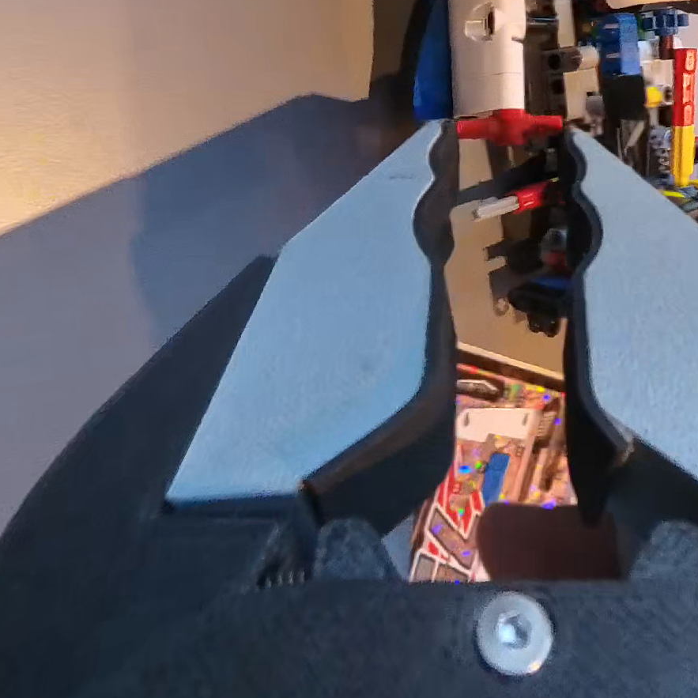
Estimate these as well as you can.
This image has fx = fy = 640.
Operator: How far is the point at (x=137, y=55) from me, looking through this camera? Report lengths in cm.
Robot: 14.4
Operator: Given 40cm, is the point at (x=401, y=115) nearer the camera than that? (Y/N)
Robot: Y.
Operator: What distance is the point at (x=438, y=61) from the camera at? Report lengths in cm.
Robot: 15.0
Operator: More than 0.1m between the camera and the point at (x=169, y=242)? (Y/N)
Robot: Y.
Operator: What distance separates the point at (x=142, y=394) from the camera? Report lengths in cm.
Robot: 8.5
